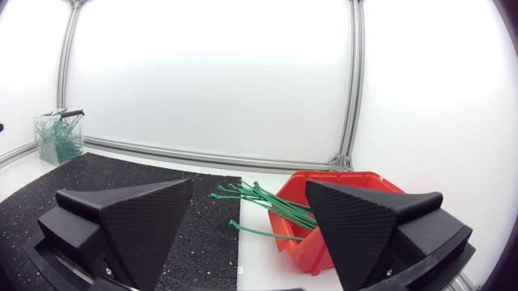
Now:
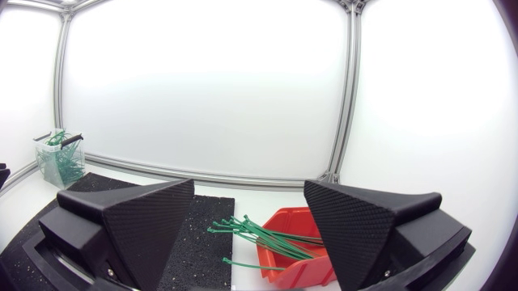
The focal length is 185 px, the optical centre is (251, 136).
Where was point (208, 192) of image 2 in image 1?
[212, 172]
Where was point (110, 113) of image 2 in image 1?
[114, 93]
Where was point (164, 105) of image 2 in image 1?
[170, 82]
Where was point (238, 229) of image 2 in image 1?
[247, 196]
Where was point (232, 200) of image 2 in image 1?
[239, 178]
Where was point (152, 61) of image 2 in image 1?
[160, 40]
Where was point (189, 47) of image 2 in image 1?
[198, 26]
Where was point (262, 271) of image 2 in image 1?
[278, 242]
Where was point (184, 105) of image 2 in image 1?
[191, 82]
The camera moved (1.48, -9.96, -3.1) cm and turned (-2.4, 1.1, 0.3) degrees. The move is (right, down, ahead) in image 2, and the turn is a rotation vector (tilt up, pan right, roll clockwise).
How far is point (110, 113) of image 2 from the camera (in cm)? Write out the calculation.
Same point in image 1: (114, 93)
Lens distortion: too large to triangulate
Estimated depth ~ 59.0 cm
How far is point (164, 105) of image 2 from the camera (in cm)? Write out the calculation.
Same point in image 1: (170, 82)
Lens distortion: too large to triangulate
Estimated depth ~ 59.8 cm
